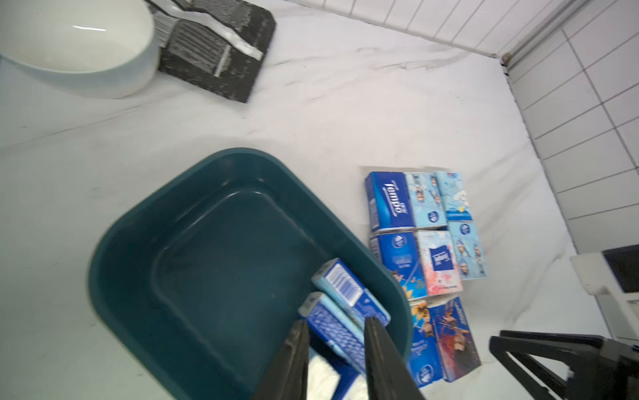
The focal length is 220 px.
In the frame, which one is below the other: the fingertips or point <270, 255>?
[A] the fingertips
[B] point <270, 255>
[A] the fingertips
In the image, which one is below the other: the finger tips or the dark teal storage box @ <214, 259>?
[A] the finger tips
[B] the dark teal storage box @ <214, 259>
[A] the finger tips
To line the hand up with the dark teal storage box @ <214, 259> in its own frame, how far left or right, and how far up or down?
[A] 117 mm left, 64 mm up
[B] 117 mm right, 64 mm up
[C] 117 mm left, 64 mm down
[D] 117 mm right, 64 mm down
[C] 117 mm left, 64 mm down
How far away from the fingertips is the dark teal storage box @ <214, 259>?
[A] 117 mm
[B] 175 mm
[B] 175 mm
